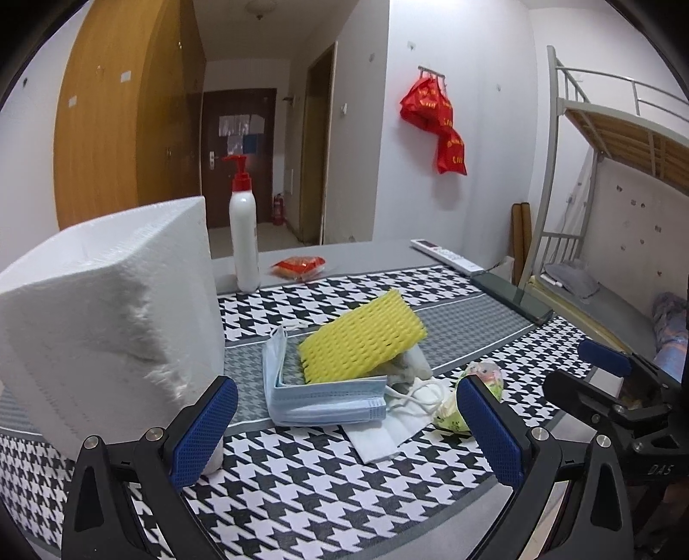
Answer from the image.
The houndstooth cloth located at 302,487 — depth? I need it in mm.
153 millimeters
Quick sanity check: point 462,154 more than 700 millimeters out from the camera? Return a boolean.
True
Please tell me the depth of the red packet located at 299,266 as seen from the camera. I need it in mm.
446 millimeters
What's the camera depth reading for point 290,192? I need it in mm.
3158 millimeters
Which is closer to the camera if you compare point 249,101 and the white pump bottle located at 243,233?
The white pump bottle located at 243,233
